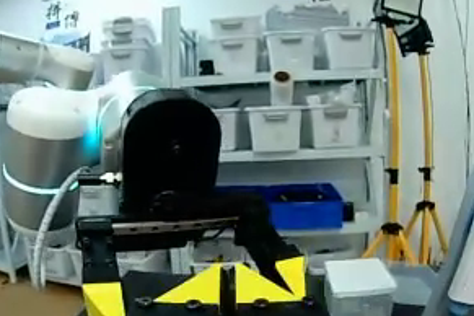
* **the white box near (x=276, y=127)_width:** 25.7 centimeters
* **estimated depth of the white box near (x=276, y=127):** 172.3 centimeters
